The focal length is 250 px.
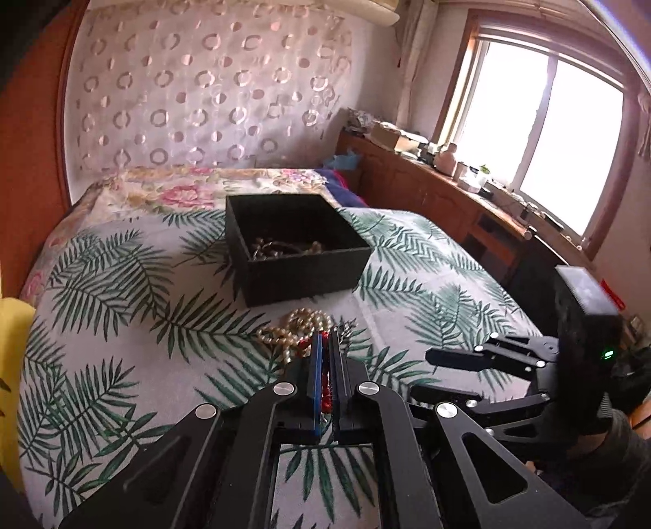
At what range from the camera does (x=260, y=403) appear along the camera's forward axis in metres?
0.07

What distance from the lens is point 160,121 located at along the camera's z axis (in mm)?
1289

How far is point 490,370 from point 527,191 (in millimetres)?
1693

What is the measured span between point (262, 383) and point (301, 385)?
0.10 m

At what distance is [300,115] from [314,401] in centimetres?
221.1

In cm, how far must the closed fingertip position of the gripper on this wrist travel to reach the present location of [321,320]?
10.0

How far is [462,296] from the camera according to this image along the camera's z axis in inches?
12.83

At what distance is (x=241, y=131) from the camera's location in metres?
1.68

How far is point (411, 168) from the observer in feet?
4.90

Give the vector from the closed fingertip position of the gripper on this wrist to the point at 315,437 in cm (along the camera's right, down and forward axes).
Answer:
(-0.3, 1.5, -6.5)

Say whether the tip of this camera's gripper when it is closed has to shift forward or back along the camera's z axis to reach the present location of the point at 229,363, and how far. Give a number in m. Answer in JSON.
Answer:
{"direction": "forward", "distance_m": 0.047}

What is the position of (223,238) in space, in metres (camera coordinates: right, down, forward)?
(-0.128, -0.049, 0.296)

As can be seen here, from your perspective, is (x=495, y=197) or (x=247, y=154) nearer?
(x=495, y=197)

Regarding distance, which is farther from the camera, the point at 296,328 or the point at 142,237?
the point at 142,237

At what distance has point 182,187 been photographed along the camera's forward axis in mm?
992

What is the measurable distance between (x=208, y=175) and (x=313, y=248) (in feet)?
3.77

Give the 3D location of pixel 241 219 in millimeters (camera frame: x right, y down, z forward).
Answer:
(-101, -69, 283)

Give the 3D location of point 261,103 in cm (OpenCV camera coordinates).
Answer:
(-50.2, -137.4, 159.4)

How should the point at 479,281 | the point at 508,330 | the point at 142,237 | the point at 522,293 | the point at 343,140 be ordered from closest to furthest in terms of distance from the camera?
1. the point at 142,237
2. the point at 508,330
3. the point at 479,281
4. the point at 522,293
5. the point at 343,140

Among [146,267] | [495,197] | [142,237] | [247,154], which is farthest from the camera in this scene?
[247,154]

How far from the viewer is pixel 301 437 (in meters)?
0.07

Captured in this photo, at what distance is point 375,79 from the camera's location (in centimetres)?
177.3

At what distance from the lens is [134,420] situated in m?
0.12

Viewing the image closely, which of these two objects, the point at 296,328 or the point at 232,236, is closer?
the point at 296,328

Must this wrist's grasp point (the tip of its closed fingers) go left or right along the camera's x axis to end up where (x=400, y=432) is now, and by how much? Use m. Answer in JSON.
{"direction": "right", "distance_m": 0.021}

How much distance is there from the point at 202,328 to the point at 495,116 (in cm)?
216.1

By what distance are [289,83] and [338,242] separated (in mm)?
1985
